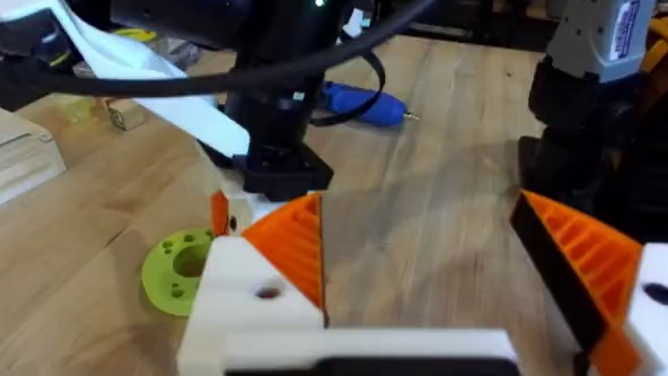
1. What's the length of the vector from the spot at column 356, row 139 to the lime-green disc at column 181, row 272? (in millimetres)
295
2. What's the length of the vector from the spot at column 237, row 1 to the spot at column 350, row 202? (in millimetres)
271
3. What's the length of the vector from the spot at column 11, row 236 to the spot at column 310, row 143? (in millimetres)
338
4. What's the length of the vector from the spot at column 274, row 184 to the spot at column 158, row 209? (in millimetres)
238
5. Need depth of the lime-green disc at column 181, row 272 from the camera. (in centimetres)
35.4
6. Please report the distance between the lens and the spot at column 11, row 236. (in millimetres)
389
